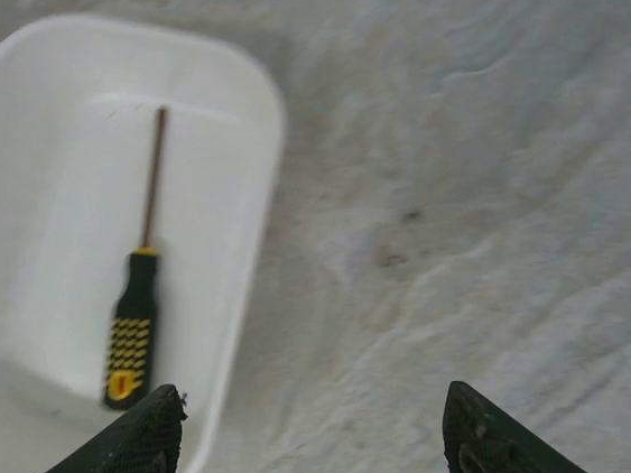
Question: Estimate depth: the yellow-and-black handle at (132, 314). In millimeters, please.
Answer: Depth: 245 millimeters.

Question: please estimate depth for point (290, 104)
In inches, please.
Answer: Point (290, 104) sits about 11.8 inches away.

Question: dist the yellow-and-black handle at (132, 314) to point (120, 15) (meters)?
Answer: My estimate is 0.210 meters.

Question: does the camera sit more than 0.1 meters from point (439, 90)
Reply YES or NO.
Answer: YES

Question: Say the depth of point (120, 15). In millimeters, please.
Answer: About 304 millimeters.

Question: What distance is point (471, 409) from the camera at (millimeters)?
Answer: It's 79 millimeters away.

